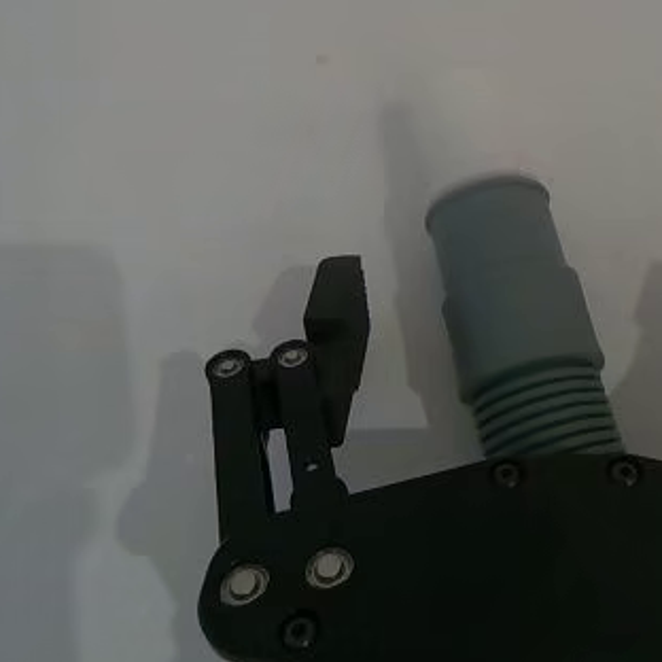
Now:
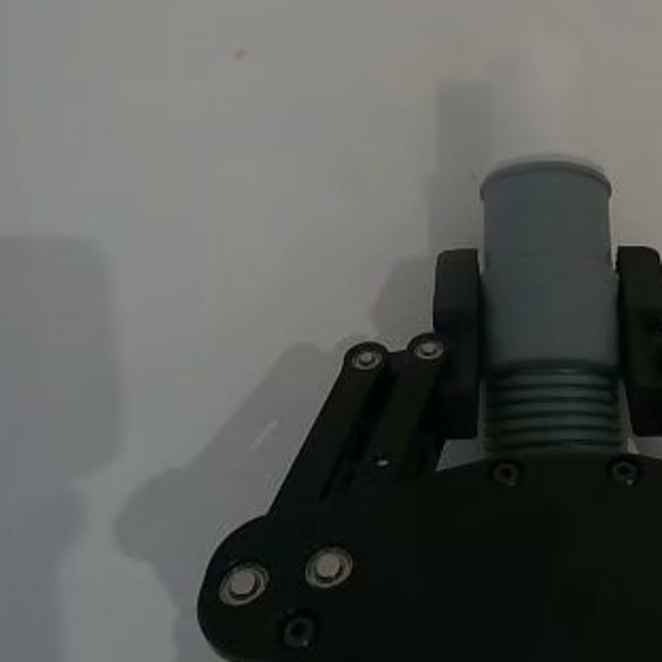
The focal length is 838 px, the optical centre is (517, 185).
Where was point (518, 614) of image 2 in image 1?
on the gripper
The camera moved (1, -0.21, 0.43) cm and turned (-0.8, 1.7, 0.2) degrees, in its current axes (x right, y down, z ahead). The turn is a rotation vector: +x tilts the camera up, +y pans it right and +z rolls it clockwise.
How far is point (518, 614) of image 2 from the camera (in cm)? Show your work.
In image 1: it moves with the camera, so can't triangulate
Estimated depth: about 8.7 cm
